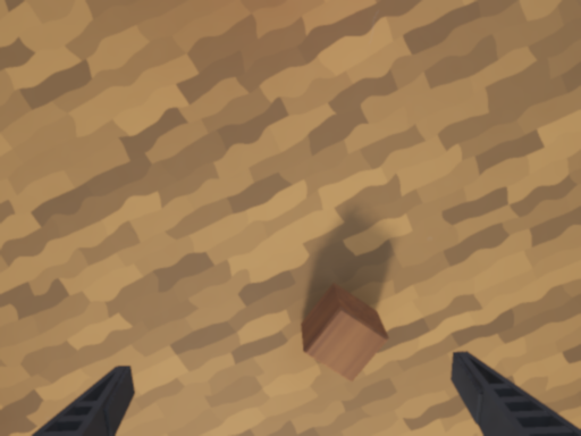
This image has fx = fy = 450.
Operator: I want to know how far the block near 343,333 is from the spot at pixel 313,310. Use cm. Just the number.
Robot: 2.6
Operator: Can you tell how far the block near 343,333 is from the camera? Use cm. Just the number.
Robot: 19.4
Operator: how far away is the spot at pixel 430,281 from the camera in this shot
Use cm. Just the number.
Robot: 21.7
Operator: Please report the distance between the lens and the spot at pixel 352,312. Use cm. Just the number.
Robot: 19.4
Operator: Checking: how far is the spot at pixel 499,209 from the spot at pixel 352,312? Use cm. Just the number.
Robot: 8.5
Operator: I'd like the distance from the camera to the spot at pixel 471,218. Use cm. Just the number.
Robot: 20.9
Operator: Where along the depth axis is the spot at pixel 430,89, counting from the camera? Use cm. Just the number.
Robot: 19.3
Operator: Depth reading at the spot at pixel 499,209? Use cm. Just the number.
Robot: 20.8
